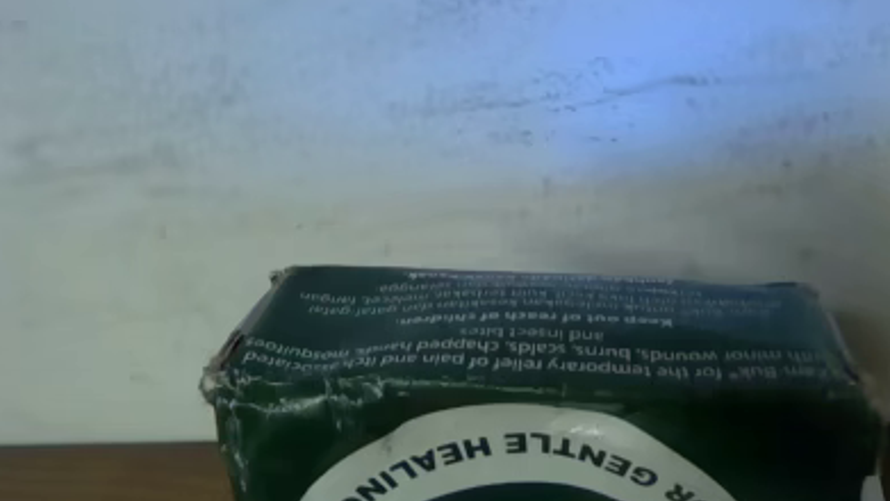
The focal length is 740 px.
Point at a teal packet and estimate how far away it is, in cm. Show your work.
Pixel: (554, 456)
Endpoints: (233, 480), (861, 480)
Size in the image = 861 - 233 = 628 px
True size ≈ 5.8 cm
Distance from the camera = focal length * true size / size in the image = 740 * 5.8 / 628 = 6.8 cm
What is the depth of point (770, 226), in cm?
19.0
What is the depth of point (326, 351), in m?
0.070
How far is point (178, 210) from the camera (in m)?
0.230
